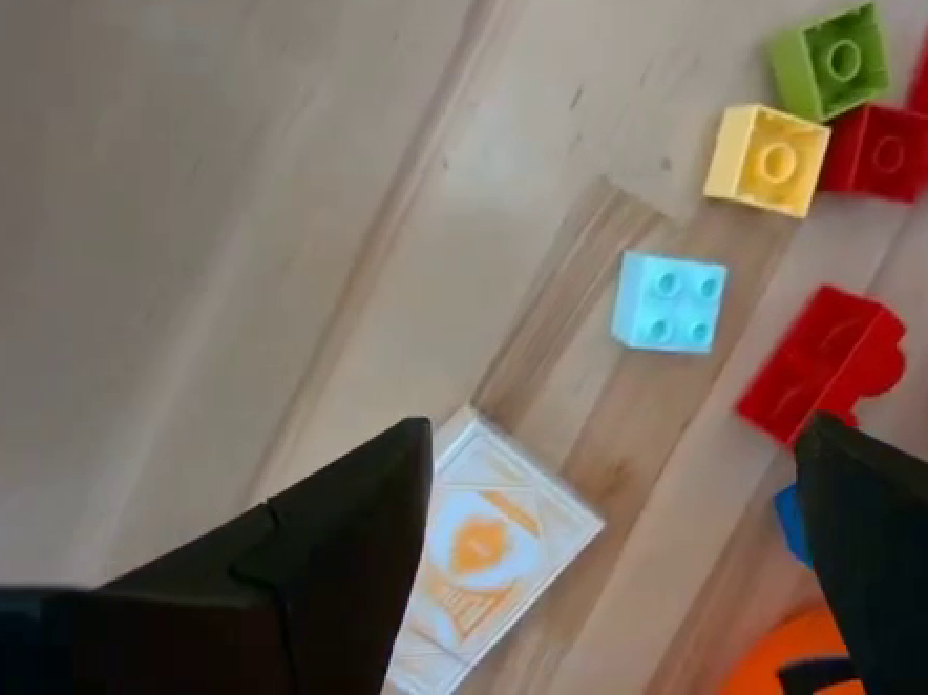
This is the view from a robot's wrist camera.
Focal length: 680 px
Checking alignment with the light-blue block at (672, 288): does the arm go left or right? Right.
Checking alignment with the green block at (830, 61): does the arm go left or right? Right.
Checking alignment with the yellow studded block at (769, 141): does the arm go left or right? Right.
I need the approach-axis distance from the fingertips to the yellow studded block at (769, 141). A rough figure will do. 143 mm.
Where does the green block at (830, 61) lie vertically with respect to the gripper's line of approach, according to the wrist camera? A rough figure will do. 60 mm up.
Is the light-blue block at (672, 288) beyond where the jaws end up after a 300 mm advance along their pointing direction? Answer yes or no. No.
How far away along the pointing direction is the green block at (830, 61) from the gripper fingertips? A rough figure will do. 147 mm.
